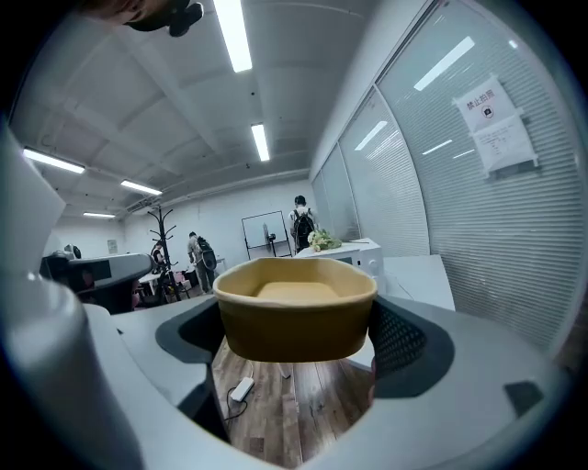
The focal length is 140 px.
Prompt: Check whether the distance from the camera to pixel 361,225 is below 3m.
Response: Yep.

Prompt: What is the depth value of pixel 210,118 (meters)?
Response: 2.002

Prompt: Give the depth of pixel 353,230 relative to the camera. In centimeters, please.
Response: 212.0

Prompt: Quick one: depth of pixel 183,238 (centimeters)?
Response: 384.5

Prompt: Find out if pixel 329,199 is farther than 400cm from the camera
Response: Nope.

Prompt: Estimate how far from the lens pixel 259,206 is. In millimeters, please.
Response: 4021

